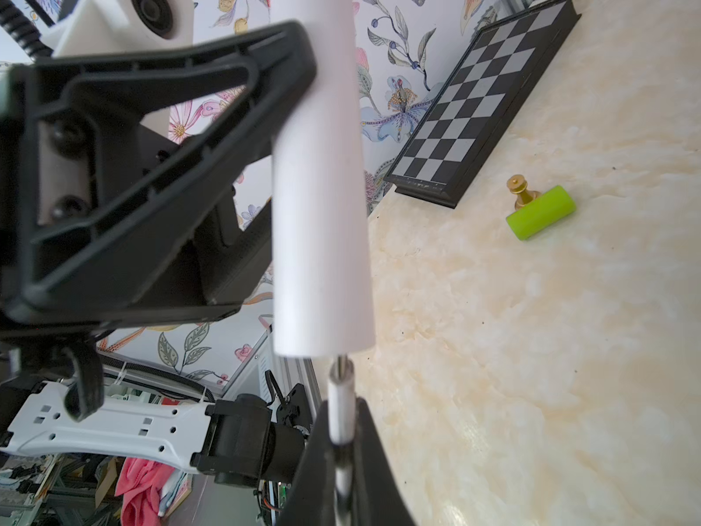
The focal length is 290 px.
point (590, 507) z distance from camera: 21.3 cm
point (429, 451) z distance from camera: 30.7 cm
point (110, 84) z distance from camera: 7.0 cm
